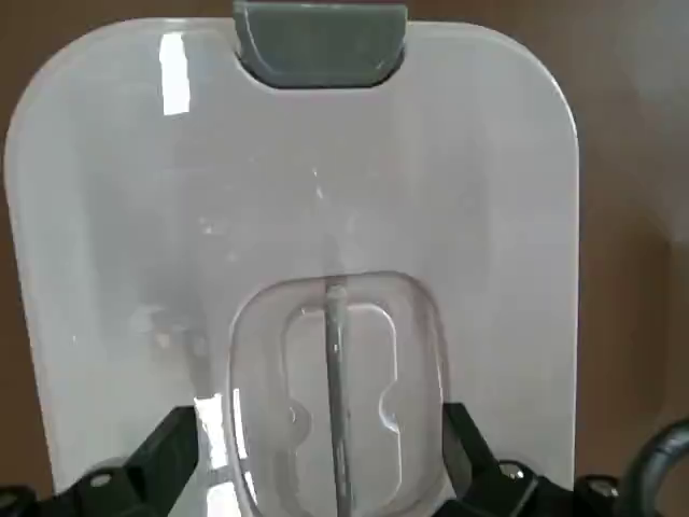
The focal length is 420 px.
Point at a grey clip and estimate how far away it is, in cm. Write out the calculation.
Location: (297, 45)
Edge pixels: (240, 43), (403, 47)
Apparent span = √((403 − 240)² + (47 − 43)²) = 163 px
Real span ≈ 6.1 cm
Depth = focal length × real span / apparent span = 420 × 6.1 / 163 = 15.7 cm
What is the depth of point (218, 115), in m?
0.15
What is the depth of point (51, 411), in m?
0.16
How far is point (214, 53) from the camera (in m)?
0.15
